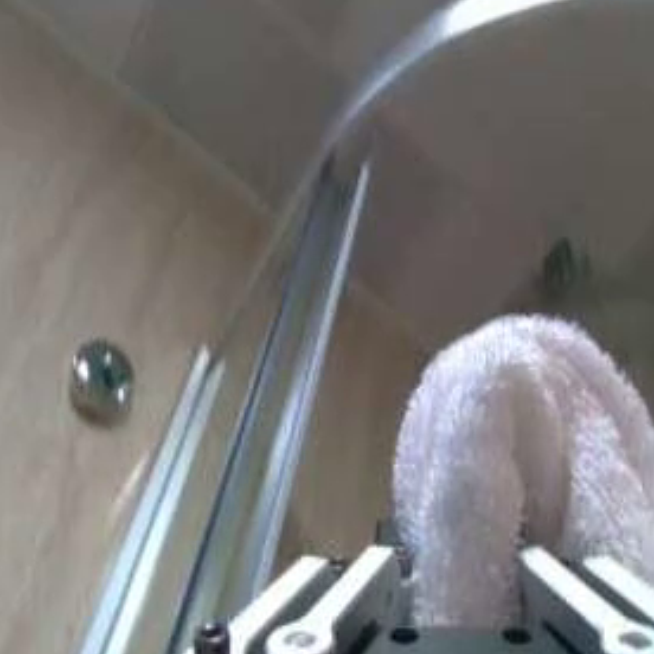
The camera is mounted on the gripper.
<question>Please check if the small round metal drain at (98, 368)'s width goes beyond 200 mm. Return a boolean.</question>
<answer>false</answer>
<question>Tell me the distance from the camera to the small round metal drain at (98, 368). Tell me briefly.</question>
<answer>Somewhere near 1142 mm.</answer>
